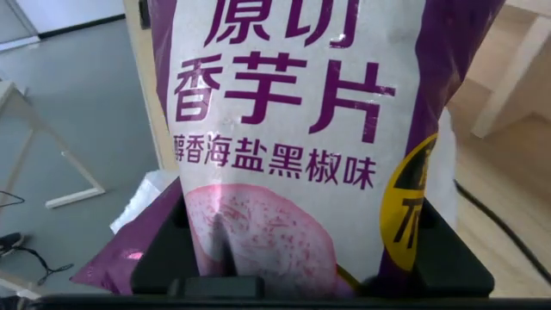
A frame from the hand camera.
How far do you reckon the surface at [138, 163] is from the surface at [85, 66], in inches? 56.1 in.
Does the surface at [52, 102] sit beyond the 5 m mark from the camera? No.
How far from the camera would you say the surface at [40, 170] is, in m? 1.664 m.
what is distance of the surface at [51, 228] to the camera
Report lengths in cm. 140.1 cm.
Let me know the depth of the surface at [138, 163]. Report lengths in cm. 164.7 cm.
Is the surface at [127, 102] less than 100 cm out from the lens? No.
